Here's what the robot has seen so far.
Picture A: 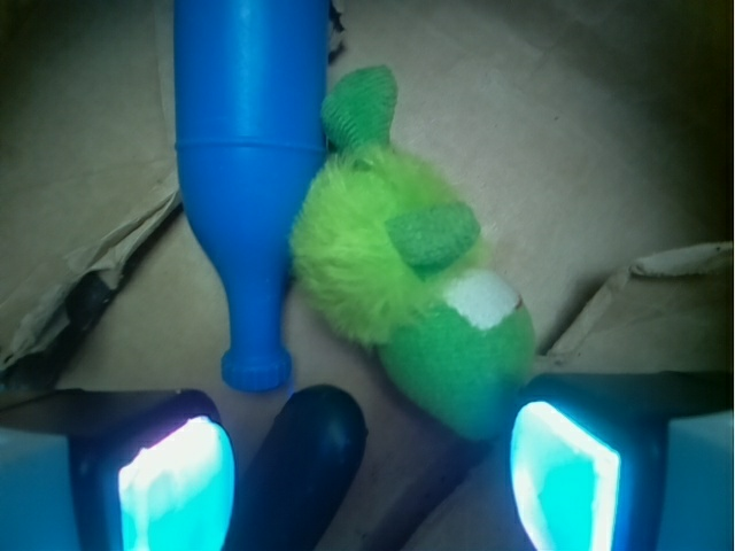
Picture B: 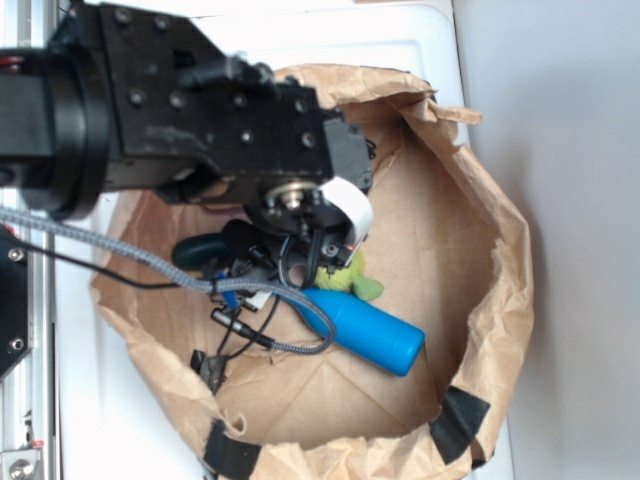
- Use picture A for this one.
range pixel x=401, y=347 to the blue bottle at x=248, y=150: 4.8 centimetres.
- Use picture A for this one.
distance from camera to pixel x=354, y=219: 6.8 centimetres.
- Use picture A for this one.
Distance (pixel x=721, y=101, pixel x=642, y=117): 2.1 centimetres.
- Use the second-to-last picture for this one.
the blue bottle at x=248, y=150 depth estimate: 7.4 centimetres.
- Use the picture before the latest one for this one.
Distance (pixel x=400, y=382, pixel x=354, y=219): 3.4 centimetres.
